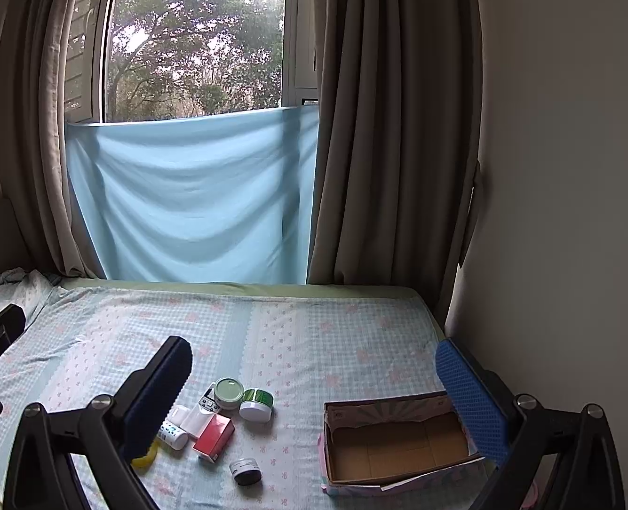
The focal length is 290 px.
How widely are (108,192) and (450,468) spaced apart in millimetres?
1492

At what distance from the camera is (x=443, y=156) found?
2.746 feet

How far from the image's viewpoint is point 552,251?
534 mm

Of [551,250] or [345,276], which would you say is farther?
[345,276]

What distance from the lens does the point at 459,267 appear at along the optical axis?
3.404 ft

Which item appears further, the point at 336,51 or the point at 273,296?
the point at 273,296

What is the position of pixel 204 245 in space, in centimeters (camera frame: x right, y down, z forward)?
(-46.7, -3.9, 117.2)

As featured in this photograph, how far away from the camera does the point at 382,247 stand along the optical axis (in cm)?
101.0

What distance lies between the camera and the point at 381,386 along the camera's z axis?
0.642 meters

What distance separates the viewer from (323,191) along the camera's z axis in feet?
3.032

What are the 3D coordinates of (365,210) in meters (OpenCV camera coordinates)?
(0.173, -0.149, 0.951)

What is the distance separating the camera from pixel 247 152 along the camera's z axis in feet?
3.330

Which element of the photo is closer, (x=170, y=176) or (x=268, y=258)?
(x=170, y=176)

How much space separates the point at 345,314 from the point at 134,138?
3.507 ft

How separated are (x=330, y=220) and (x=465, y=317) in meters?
0.629

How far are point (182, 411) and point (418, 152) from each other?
0.993m

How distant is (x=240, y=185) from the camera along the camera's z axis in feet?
3.519

